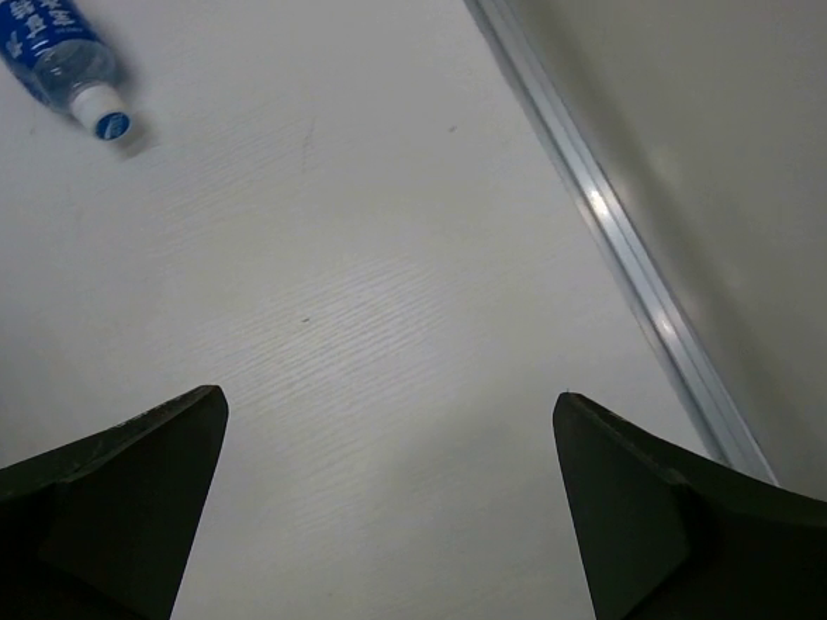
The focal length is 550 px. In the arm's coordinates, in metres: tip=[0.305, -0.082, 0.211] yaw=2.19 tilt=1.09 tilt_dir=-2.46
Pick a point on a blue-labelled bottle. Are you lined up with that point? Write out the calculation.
Blue-labelled bottle: at (42, 47)
Spot straight below the gripper: (434, 434)
Error right in the image ≈ -0.243 m
Error up in the image ≈ 0.237 m
Image right, in the arm's axes = (cos(yaw), sin(yaw)) = (cos(2.19), sin(2.19)) = (-0.580, 0.814)
Image up, in the arm's axes = (-sin(yaw), cos(yaw)) = (-0.814, -0.580)
Move = error right × image right + error up × image up = -0.243 × (-0.580, 0.814) + 0.237 × (-0.814, -0.580) = (-0.052, -0.335) m
Target = tip + move = (0.305, -0.082) + (-0.052, -0.335) = (0.253, -0.417) m
Distance to move = √((-0.052)² + (-0.335)²) = 0.339 m
Lined up (within 0.02 m)? 0.339 ≥ 0.02, so no
